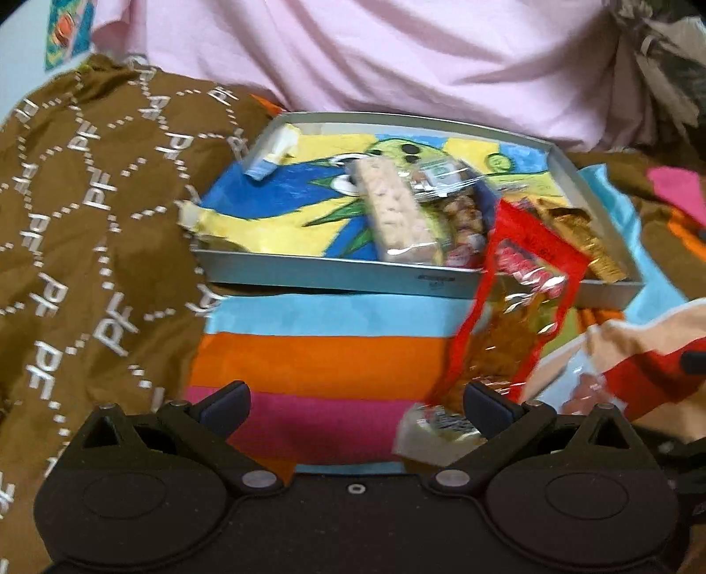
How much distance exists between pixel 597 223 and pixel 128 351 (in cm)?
39.8

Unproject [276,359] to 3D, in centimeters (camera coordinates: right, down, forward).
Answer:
(-4.8, 3.3, 19.3)

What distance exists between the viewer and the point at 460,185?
0.250 meters

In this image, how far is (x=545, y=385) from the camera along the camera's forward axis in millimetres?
186

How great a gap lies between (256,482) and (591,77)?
633 millimetres

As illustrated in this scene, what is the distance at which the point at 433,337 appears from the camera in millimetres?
204

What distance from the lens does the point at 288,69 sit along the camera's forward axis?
33.4cm

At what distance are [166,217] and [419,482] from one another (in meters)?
0.213

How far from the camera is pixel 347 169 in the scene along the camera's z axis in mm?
315

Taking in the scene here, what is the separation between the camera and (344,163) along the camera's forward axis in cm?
32.2

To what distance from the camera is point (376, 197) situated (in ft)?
0.786

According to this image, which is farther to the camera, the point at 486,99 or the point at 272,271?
the point at 486,99

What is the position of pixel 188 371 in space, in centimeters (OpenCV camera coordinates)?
(-10.5, 4.2, 18.4)

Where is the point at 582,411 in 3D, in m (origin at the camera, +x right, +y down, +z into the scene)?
(0.147, 0.070, 0.170)

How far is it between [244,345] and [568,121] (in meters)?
0.509

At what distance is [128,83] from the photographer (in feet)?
0.719

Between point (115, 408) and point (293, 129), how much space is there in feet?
1.185

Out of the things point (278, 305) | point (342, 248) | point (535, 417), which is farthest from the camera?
point (342, 248)

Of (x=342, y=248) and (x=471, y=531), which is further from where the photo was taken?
(x=342, y=248)

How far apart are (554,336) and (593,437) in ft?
0.448

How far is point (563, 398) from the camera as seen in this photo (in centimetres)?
17.8

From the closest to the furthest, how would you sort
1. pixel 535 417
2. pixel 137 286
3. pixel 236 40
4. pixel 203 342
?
pixel 535 417 → pixel 137 286 → pixel 203 342 → pixel 236 40

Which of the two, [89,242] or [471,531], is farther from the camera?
[89,242]
